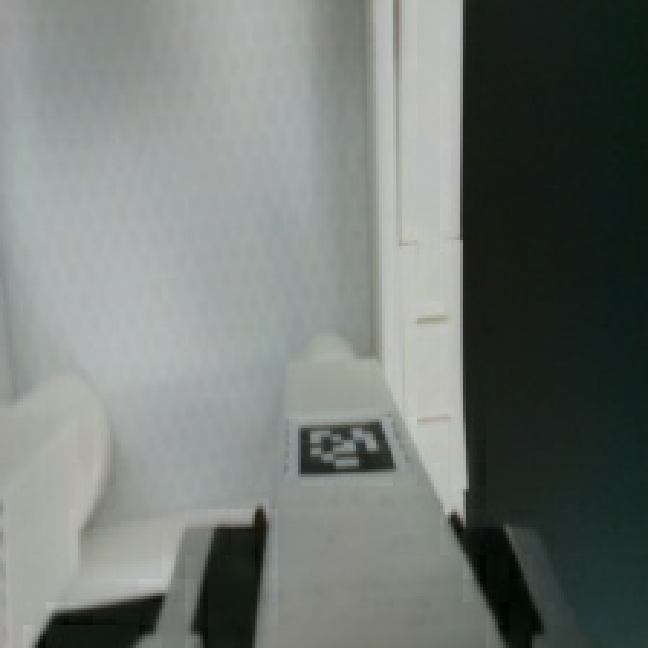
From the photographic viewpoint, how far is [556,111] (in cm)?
18.4

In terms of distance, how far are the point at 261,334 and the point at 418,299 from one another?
0.211ft

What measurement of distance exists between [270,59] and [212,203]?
3.9cm

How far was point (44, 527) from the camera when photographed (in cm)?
14.0

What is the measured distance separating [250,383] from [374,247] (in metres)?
0.060

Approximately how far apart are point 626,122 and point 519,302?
59mm

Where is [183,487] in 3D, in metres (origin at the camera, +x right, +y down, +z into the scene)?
(-0.060, 0.039, 0.189)

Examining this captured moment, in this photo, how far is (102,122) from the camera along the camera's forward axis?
0.574ft

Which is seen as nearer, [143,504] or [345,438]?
[345,438]

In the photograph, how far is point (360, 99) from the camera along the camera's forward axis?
7.03 inches

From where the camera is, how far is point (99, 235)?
179mm

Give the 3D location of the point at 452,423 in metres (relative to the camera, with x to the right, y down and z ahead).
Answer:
(0.044, 0.021, 0.162)

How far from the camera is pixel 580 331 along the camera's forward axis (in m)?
0.192

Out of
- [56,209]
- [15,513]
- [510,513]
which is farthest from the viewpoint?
[510,513]

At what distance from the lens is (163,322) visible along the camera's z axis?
0.600ft

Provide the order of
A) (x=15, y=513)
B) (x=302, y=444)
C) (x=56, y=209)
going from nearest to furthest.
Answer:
(x=302, y=444) < (x=15, y=513) < (x=56, y=209)

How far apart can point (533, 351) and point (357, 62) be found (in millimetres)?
99

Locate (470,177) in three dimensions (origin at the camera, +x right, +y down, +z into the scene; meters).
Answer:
(0.057, -0.032, 0.184)

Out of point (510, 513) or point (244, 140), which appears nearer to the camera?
point (244, 140)

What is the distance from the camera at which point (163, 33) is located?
173 mm

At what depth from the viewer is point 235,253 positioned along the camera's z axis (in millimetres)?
182

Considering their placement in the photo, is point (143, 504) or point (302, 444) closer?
point (302, 444)
